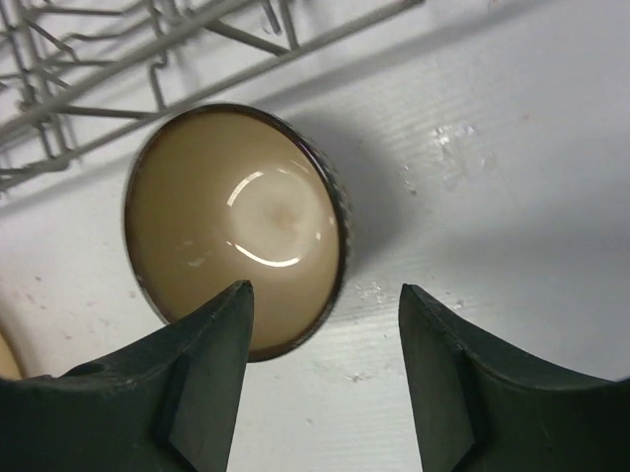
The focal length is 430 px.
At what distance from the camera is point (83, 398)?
4.8cm

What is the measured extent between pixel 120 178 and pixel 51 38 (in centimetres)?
10.0

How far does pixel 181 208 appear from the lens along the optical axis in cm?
22.3

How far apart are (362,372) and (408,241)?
0.259 feet

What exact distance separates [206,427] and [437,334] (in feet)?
0.180

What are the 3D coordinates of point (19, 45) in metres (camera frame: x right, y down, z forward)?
(-0.200, -0.129, 0.296)

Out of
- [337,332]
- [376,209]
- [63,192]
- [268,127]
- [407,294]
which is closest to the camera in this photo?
[407,294]

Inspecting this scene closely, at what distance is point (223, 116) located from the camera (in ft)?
0.613

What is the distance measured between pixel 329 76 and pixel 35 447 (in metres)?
0.201

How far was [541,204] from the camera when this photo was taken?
0.613ft

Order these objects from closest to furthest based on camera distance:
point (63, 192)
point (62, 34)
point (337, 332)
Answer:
1. point (337, 332)
2. point (62, 34)
3. point (63, 192)

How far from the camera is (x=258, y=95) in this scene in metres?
0.233

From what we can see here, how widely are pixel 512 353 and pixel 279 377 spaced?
0.648 feet

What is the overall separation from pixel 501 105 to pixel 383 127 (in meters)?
0.054

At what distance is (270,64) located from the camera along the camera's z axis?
0.222 meters

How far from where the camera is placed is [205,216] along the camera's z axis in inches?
9.20

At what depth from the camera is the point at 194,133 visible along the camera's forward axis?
0.649 feet

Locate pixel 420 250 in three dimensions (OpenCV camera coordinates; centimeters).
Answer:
(5.2, 0.7, 21.3)

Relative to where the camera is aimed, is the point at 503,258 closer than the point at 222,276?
Yes

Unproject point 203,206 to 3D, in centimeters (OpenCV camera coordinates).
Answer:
(-5.9, -1.6, 23.1)

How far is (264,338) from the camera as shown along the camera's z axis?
19.6 centimetres

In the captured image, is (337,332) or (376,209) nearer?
(376,209)

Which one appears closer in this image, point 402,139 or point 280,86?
point 402,139
